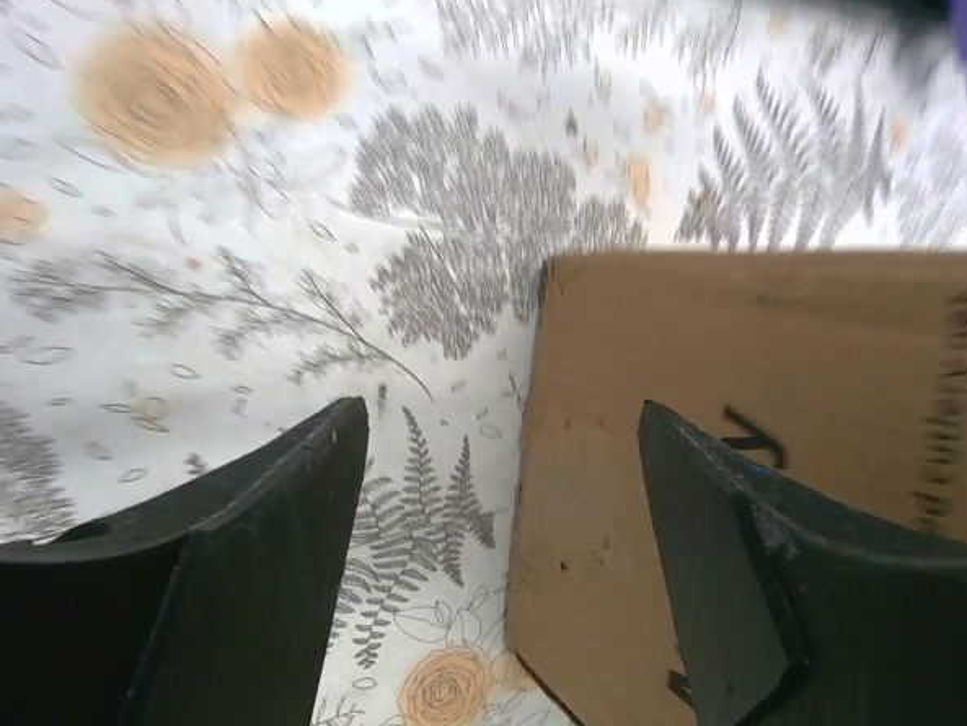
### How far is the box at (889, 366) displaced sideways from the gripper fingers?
8.2 cm to the right

